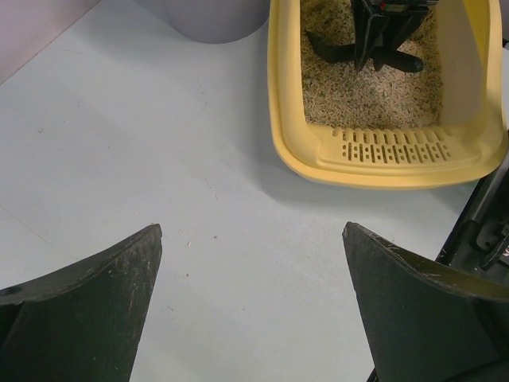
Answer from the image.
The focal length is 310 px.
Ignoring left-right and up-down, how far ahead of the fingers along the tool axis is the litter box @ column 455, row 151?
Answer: 17.2 centimeters
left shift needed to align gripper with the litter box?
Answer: no
